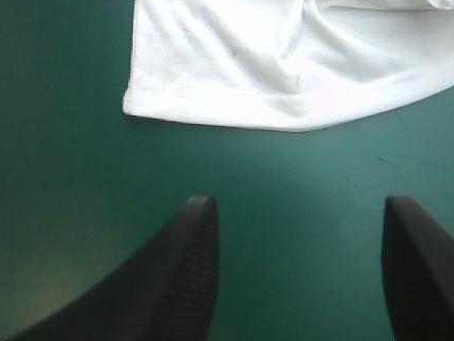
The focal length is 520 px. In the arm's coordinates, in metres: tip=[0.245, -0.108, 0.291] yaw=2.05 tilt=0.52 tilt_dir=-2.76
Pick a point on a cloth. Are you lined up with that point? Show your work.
Cloth: at (319, 9)
Going straight down, the gripper lands at: (285, 199)
Error right in the picture ≈ 0.025 m
Error up in the picture ≈ 0.124 m
Picture right, in the arm's axes = (cos(yaw), sin(yaw)) = (cos(2.05), sin(2.05)) = (-0.461, 0.887)
Picture up, in the arm's axes = (-sin(yaw), cos(yaw)) = (-0.887, -0.461)
Move = error right × picture right + error up × picture up = 0.025 × (-0.461, 0.887) + 0.124 × (-0.887, -0.461) = (-0.122, -0.035) m
Goal = tip + move = (0.245, -0.108) + (-0.122, -0.035) = (0.123, -0.143) m
Distance to move = √((-0.122)² + (-0.035)²) = 0.127 m
Lined up (within 0.02 m)? 0.127 ≥ 0.02, so no
